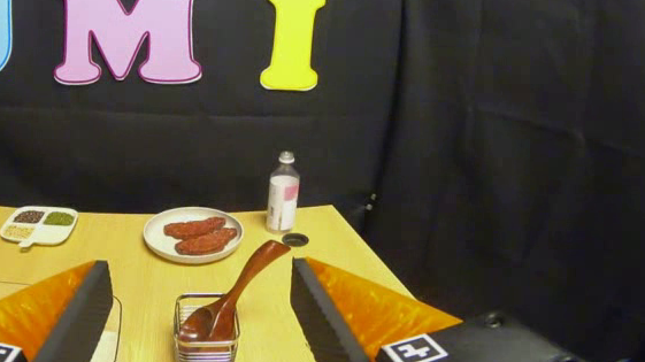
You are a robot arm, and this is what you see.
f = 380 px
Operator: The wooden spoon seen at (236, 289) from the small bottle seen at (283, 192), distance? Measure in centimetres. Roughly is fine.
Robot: 32 centimetres
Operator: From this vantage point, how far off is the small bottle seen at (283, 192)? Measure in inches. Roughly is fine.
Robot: 29 inches
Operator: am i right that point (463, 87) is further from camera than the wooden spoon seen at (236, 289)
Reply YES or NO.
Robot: YES
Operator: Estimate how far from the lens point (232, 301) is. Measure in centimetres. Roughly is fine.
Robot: 43 centimetres
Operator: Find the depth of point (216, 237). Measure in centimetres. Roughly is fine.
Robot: 71 centimetres
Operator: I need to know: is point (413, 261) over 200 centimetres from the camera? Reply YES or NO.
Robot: NO
